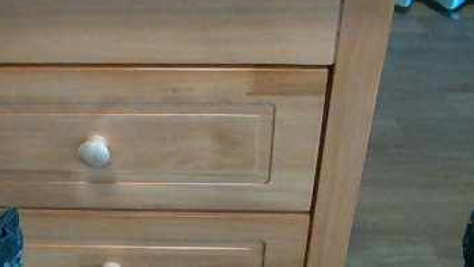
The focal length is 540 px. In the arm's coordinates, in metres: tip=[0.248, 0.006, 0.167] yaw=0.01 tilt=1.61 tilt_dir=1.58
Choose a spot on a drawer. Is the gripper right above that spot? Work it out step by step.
Drawer: pixel (222, 140)
Going straight down, the gripper lands: below the picture
Offset right in the picture ≈ 0.014 m
Offset up in the picture ≈ 0.303 m
Picture right, in the arm's axes = (cos(yaw), sin(yaw)) = (cos(0.01), sin(0.01)) = (1.000, 0.010)
Picture up, in the arm's axes = (-sin(yaw), cos(yaw)) = (-0.010, 1.000)
Move = offset right × picture right + offset up × picture up = 0.014 × (1.000, 0.010) + 0.303 × (-0.010, 1.000) = (0.011, 0.303) m
New position = tip + move = (0.248, 0.006) + (0.011, 0.303) = (0.259, 0.309) m
Distance to move = √(0.011² + 0.303²) = 0.303 m
Lined up (within 0.02 m)? 0.303 ≥ 0.02, so no
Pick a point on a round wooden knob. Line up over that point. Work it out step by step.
Round wooden knob: pixel (94, 153)
Going straight down, the gripper lands: below the picture
Offset right in the picture ≈ -0.091 m
Offset up in the picture ≈ 0.290 m
Picture right, in the arm's axes = (cos(yaw), sin(yaw)) = (cos(0.01), sin(0.01)) = (1.000, 0.010)
Picture up, in the arm's axes = (-sin(yaw), cos(yaw)) = (-0.010, 1.000)
Move = offset right × picture right + offset up × picture up = -0.091 × (1.000, 0.010) + 0.290 × (-0.010, 1.000) = (-0.094, 0.289) m
New position = tip + move = (0.248, 0.006) + (-0.094, 0.289) = (0.154, 0.295) m
Distance to move = √((-0.094)² + 0.289²) = 0.304 m
Lined up before moving (within 0.02 m)? 0.304 ≥ 0.02, so no
